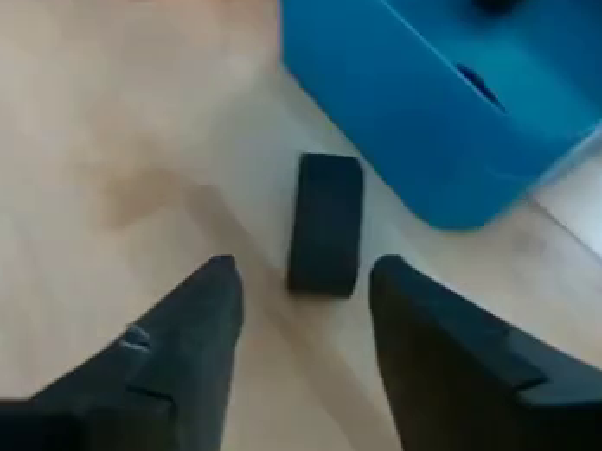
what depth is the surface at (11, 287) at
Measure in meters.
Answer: The surface at (11, 287) sits 0.166 meters from the camera.
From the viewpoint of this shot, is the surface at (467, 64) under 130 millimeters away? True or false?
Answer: false
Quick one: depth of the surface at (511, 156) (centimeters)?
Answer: The camera sees the surface at (511, 156) at a depth of 15.1 centimeters.
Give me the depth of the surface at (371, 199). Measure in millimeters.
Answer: The z-distance from the camera to the surface at (371, 199) is 201 millimeters.
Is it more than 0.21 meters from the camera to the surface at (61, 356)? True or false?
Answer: false
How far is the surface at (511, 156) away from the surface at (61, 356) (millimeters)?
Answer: A string stretched from the surface at (511, 156) to the surface at (61, 356) would measure 136 millimeters.
